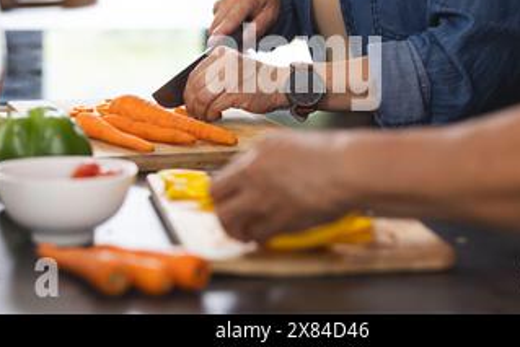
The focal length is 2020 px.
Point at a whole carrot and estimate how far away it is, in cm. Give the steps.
Pixel: (170, 119)
Opposite edges: (111, 103), (237, 140)
Apparent span = √((237 − 111)² + (140 − 103)²) = 131 px
Physical span ≈ 16.3 cm
Distance = focal length × physical span / apparent span = 2020 × 16.3 / 131 = 251.3 cm
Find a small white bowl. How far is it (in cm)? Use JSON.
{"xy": [61, 196], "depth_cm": 194.4}
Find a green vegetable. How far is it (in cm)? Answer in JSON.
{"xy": [39, 137], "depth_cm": 216.7}
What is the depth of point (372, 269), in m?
1.903
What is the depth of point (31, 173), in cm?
200.5
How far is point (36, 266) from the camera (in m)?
1.908
